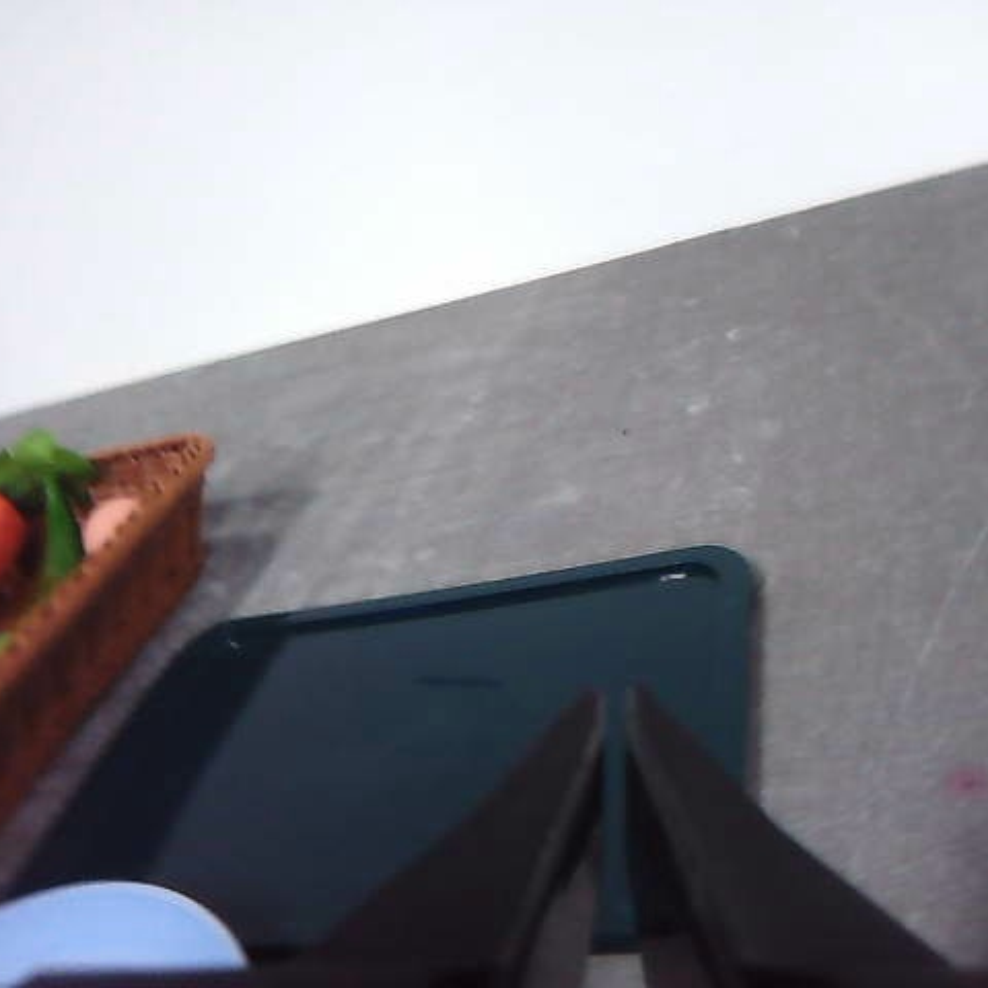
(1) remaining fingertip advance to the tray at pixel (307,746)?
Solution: 7.4 inches
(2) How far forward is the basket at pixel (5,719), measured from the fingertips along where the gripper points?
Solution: 7.8 inches
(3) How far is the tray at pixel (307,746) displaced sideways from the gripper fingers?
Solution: left by 4.5 inches
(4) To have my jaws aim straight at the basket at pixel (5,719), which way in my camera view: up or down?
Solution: down
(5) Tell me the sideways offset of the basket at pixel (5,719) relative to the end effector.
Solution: left by 9.1 inches
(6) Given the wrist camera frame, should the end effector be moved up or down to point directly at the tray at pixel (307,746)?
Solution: down
